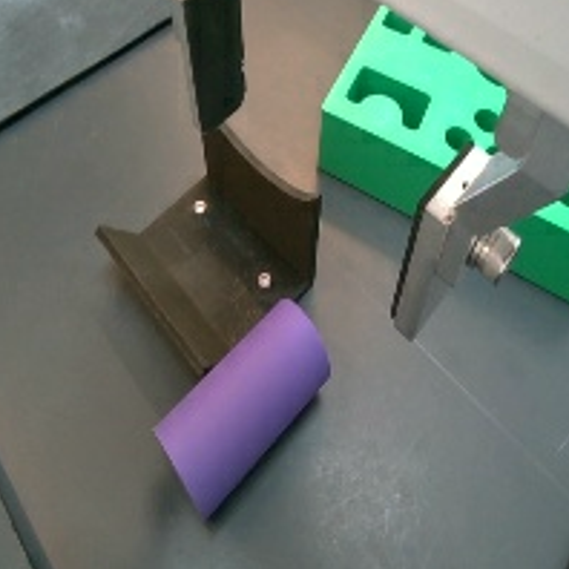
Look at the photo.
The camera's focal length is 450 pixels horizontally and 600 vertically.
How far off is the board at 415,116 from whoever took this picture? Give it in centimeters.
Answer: 38.1 centimeters
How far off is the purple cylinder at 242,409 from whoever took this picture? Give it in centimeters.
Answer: 25.1 centimeters
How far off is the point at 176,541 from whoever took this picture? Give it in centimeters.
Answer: 26.4 centimeters
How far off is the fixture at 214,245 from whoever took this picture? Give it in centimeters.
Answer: 34.9 centimeters
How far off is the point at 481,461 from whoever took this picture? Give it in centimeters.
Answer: 28.6 centimeters
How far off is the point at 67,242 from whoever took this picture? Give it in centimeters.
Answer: 35.8 centimeters
